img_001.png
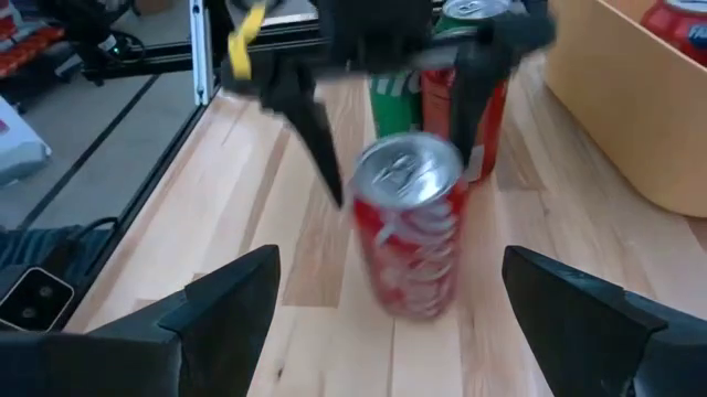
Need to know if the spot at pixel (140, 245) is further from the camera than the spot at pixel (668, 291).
yes
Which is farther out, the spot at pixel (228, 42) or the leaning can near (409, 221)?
spot at pixel (228, 42)
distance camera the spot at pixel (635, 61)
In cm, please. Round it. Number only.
25
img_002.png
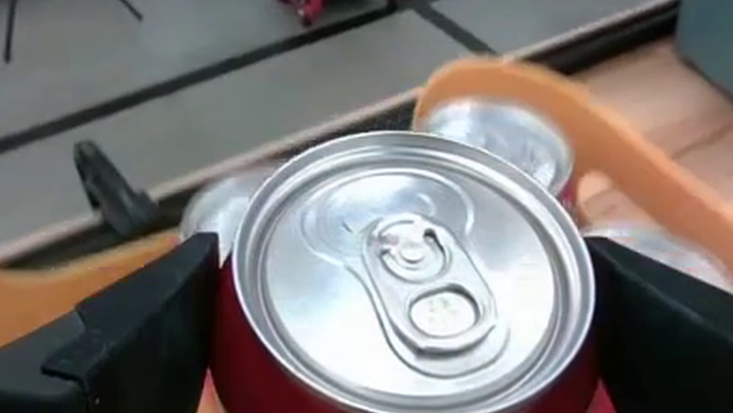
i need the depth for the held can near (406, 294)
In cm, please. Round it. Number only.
9
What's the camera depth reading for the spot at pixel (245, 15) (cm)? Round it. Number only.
230
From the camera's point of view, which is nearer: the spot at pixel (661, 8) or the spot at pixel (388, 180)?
spot at pixel (388, 180)
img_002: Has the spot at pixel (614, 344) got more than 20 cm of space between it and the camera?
no
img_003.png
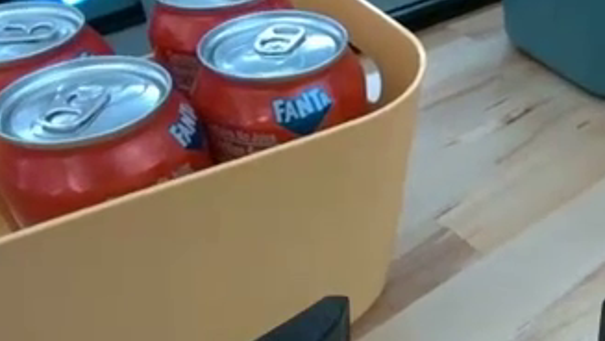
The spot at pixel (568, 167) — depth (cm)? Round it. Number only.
35
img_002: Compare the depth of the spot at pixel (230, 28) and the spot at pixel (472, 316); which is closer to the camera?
spot at pixel (472, 316)
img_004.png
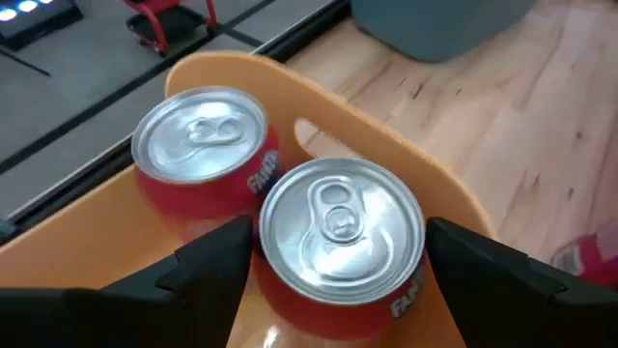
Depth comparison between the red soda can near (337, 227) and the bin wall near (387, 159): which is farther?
bin wall
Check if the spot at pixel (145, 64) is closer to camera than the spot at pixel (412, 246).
no
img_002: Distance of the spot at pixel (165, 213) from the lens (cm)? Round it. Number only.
34
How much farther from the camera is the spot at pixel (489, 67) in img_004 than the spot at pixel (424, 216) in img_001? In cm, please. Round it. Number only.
19
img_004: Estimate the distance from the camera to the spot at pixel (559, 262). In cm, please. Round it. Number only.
23
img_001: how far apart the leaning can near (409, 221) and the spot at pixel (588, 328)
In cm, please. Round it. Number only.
11
